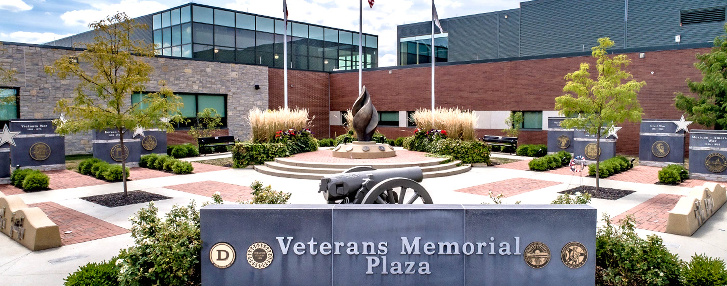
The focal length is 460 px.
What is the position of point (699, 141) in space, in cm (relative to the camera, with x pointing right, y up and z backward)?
(960, 3, -1309)

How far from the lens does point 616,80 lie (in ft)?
34.1

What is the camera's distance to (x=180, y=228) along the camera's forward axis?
4996 millimetres

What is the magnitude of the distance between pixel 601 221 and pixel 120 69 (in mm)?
19513

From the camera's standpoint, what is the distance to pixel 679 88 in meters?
17.7

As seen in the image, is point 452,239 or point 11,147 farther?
point 11,147

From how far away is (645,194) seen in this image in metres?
10.8

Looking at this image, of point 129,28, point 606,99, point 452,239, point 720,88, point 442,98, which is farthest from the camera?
point 442,98

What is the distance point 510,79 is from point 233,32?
16515 millimetres

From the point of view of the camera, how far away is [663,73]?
17953mm

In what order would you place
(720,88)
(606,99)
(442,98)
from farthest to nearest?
(442,98) > (720,88) > (606,99)

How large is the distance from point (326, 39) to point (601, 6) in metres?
17.6

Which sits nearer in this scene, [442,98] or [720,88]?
[720,88]

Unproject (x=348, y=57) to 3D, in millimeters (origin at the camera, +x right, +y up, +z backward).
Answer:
(-1096, 6352, -34250)

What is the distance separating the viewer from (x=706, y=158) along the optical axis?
1295 centimetres

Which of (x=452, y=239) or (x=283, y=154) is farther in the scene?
(x=283, y=154)

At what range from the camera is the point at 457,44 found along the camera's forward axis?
33.1 meters

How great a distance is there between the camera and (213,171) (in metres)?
15.0

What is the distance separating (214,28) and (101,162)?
15.1 meters

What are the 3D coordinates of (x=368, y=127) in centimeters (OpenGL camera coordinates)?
(19, 55, -1608)

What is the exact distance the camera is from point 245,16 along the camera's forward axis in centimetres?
2841

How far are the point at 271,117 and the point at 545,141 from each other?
1262cm

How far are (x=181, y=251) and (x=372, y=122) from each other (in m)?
11.8
